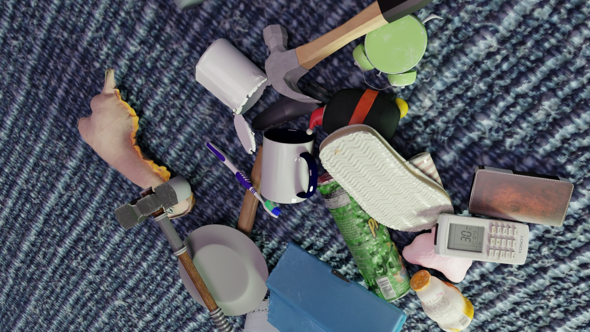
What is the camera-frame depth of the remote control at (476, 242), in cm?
60.3
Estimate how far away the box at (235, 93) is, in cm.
64.1
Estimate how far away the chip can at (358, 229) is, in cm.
66.4
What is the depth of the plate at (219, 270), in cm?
75.9
